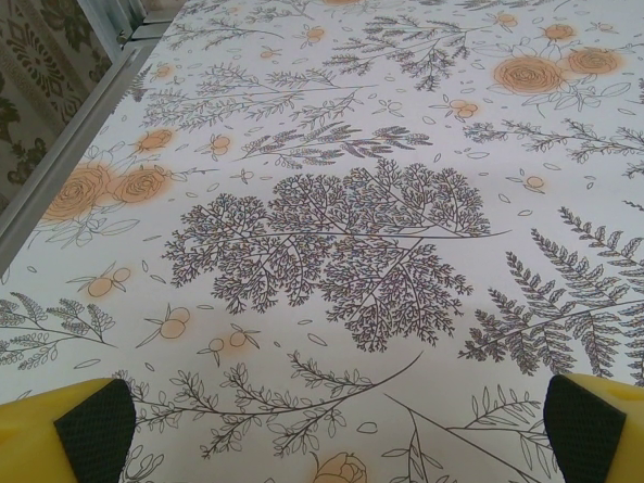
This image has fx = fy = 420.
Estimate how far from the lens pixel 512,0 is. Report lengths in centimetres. Depth: 31.6 centimetres.
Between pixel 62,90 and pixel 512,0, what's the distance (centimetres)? That's roughly 38.0 centimetres.
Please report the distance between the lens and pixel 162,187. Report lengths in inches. About 9.5 inches from the camera.
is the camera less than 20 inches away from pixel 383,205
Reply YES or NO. YES
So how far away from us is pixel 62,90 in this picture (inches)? Roughly 14.6 inches.
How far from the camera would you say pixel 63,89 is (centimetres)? Roughly 37.3 centimetres.
